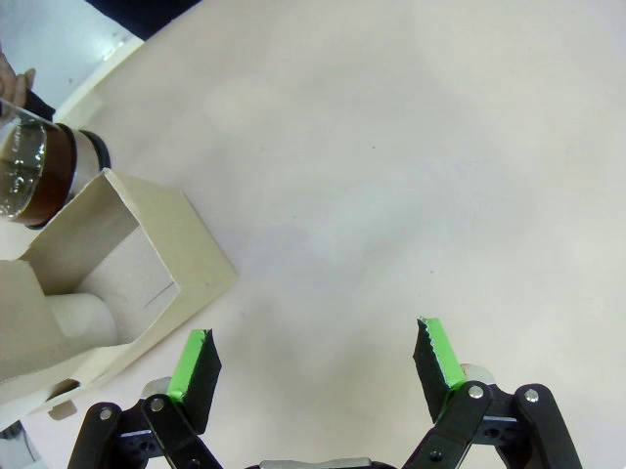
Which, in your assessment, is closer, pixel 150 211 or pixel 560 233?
pixel 150 211

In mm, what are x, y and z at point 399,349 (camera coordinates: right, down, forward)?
(59, 75, 230)

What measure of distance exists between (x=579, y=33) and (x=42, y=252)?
47.7 cm

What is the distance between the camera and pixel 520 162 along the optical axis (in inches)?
8.90

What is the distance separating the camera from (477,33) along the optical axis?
0.237 metres

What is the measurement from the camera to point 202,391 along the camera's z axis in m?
0.110

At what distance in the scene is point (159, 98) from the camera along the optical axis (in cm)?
27.3

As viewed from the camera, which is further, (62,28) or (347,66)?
(62,28)

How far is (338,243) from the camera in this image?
0.241 meters

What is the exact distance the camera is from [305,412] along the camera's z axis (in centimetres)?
23.6

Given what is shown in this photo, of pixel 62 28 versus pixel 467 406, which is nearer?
pixel 467 406

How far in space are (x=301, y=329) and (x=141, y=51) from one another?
0.963ft

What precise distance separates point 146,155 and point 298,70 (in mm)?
143

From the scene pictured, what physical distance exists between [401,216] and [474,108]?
0.102 meters

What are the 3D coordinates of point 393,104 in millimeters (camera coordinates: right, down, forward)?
(59, -99, 243)

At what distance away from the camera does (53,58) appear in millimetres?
1428

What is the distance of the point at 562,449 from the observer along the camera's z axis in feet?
0.197
